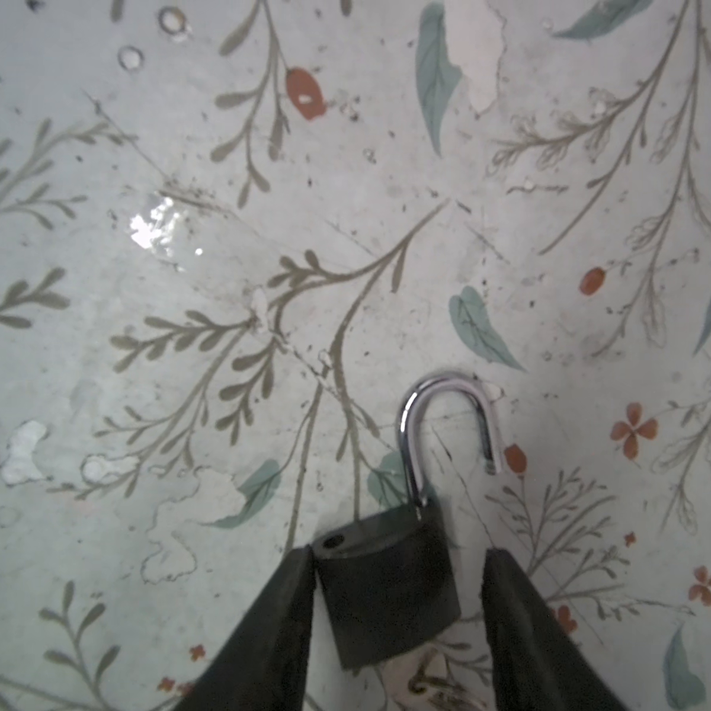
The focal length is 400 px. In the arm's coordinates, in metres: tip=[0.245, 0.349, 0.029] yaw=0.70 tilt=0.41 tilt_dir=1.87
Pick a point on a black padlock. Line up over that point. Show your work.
Black padlock: pixel (383, 591)
Going straight down, the gripper lands at: (396, 571)
Offset right in the image ≈ -0.004 m
Offset up in the image ≈ 0.000 m
Image right, in the arm's axes = (cos(yaw), sin(yaw)) = (cos(0.70), sin(0.70)) = (0.765, 0.644)
Image up, in the arm's axes = (-sin(yaw), cos(yaw)) = (-0.644, 0.765)
Move = offset right × image right + offset up × image up = -0.004 × (0.765, 0.644) + 0.000 × (-0.644, 0.765) = (-0.003, -0.003) m
Target = tip + move = (0.245, 0.349) + (-0.003, -0.003) = (0.242, 0.346) m
Length of the move = √((-0.003)² + (-0.003)²) = 0.004 m
Lined up before moving (within 0.02 m)? 0.004 < 0.02, so yes
